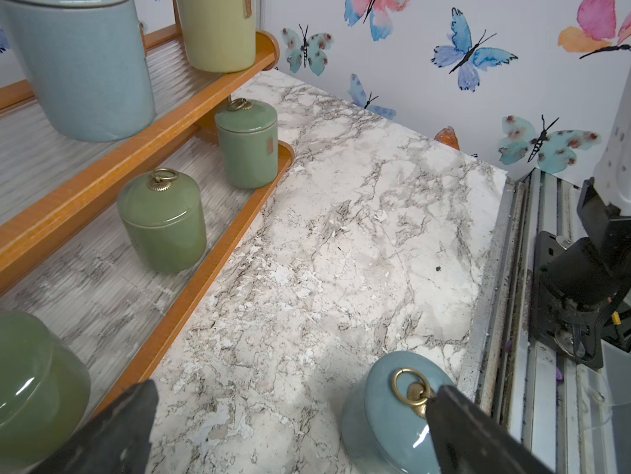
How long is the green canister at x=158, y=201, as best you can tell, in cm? Approx. 9.7 cm
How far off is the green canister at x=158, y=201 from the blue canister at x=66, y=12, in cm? Approx. 13.4 cm
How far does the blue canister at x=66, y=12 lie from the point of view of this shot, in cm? Approx. 16.2 cm
